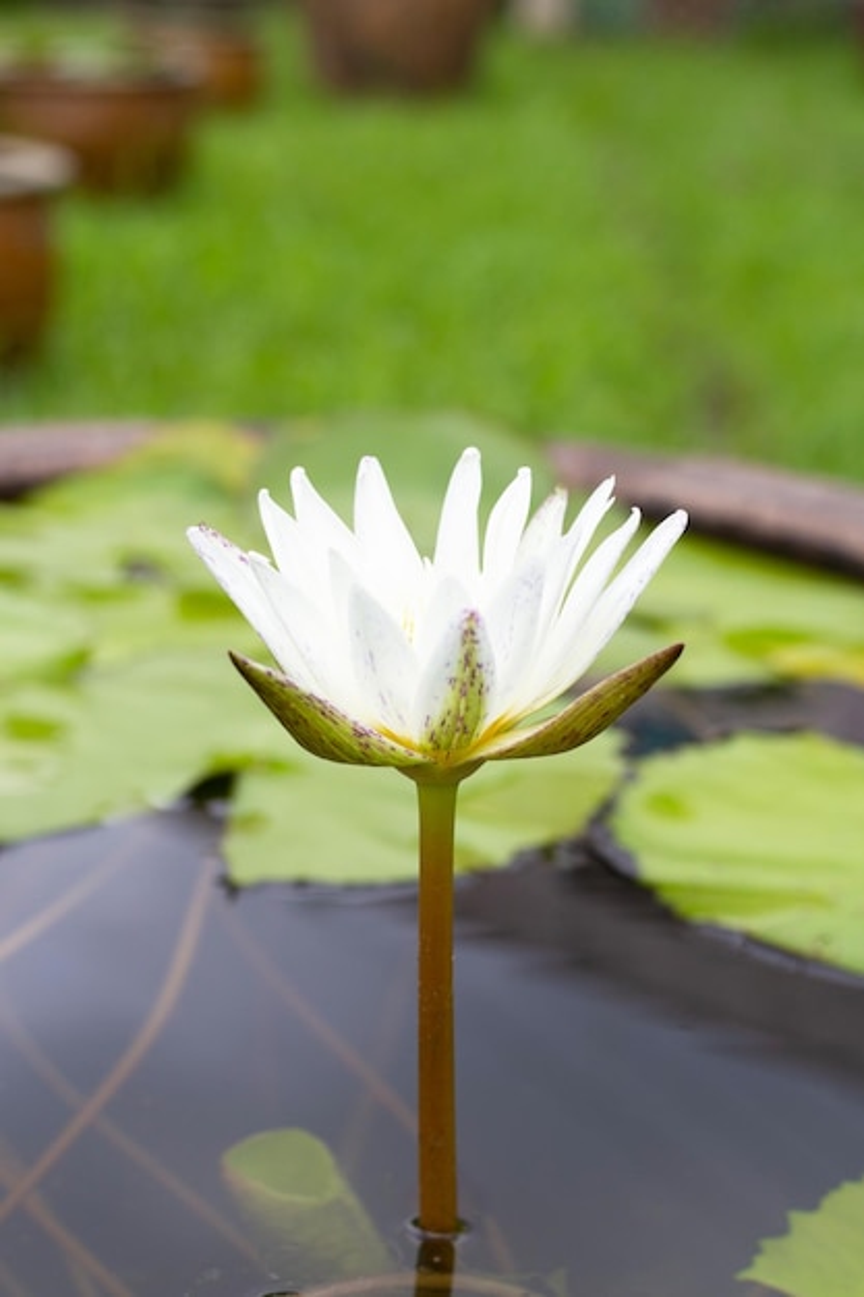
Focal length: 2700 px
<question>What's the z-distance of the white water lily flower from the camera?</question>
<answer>572 millimeters</answer>
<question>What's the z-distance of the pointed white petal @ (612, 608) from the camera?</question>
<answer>585 millimeters</answer>
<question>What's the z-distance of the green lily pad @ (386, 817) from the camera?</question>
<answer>860 millimeters</answer>
